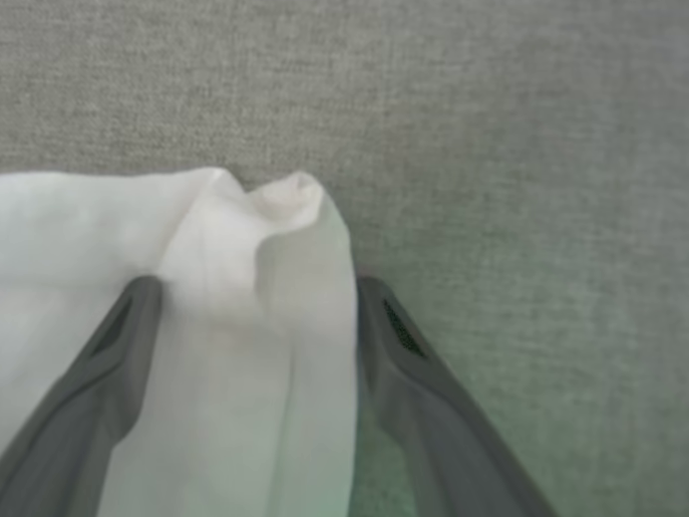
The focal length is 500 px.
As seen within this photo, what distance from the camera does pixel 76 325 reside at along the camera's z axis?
9.3cm

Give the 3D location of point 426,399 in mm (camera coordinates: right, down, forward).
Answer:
(13, 22, 80)

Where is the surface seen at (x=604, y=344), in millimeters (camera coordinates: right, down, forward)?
(50, 17, 105)

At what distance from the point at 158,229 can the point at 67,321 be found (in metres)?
0.028

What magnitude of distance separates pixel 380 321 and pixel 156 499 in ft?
0.185

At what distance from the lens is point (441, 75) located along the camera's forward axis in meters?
0.106

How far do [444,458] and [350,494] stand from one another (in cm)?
3.2

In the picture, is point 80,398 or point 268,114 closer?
point 80,398

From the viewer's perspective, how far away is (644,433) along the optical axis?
0.343 ft

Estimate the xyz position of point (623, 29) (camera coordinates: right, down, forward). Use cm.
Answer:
(5.7, -4.7, 11.2)

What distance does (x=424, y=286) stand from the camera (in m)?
0.101

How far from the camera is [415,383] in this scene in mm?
82

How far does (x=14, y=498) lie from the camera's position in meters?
0.054

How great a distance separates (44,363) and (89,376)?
2.7 centimetres

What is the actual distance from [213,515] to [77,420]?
0.039m

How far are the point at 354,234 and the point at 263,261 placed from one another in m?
0.019

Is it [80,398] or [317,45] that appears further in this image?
[317,45]

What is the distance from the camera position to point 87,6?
9.8 cm

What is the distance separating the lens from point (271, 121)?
100 mm

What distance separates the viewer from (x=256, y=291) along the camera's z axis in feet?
0.307

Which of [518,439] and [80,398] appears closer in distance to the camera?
[80,398]
